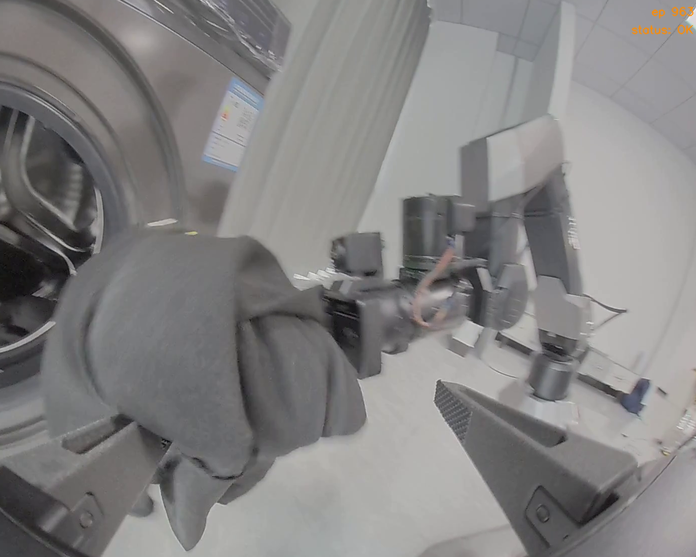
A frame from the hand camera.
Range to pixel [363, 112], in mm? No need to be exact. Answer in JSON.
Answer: {"estimate_mm": 1534}
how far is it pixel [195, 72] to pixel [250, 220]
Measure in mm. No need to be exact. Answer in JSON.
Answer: {"estimate_mm": 896}
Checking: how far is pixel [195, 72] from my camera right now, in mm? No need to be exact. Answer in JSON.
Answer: {"estimate_mm": 189}
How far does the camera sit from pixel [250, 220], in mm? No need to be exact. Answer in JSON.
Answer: {"estimate_mm": 1044}
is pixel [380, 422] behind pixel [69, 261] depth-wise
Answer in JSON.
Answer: {"estimate": true}
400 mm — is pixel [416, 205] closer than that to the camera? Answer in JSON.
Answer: {"estimate": true}
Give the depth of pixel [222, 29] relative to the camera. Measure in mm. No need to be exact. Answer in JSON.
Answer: {"estimate_mm": 180}
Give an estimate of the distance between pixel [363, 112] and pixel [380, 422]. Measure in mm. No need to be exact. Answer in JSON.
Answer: {"estimate_mm": 1726}
